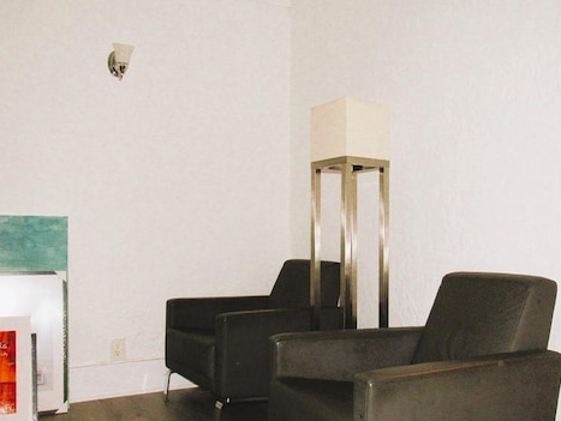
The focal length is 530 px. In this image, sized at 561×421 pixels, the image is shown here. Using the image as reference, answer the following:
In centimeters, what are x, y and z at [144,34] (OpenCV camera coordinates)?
(-88, -115, 351)

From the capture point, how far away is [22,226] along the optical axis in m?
3.07

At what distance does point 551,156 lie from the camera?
6.84 ft

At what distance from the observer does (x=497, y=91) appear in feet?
7.62

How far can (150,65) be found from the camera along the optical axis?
3.52 meters

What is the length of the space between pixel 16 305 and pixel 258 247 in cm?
160

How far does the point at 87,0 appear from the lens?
3.33 m

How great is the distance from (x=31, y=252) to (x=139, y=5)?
5.62ft

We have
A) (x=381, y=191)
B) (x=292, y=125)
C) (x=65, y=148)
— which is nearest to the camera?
(x=381, y=191)

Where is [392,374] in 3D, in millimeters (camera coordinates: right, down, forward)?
(310, 456, 1463)

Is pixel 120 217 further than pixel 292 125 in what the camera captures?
No

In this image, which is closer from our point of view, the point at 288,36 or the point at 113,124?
the point at 113,124

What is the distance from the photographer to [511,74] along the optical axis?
227 cm

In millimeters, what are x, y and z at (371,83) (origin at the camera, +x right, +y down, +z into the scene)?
(533, -743, 3150)

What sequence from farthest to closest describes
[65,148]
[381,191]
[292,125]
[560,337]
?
[292,125] > [65,148] > [381,191] > [560,337]

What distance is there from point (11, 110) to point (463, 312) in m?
2.68

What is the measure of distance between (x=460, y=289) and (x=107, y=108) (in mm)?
2402

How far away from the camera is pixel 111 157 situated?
3.36m

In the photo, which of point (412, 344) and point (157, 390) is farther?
point (157, 390)

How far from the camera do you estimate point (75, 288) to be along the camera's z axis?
3204 millimetres

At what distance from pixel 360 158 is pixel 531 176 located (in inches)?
30.7

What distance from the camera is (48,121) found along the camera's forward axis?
10.5ft

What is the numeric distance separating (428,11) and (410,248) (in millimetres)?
1214
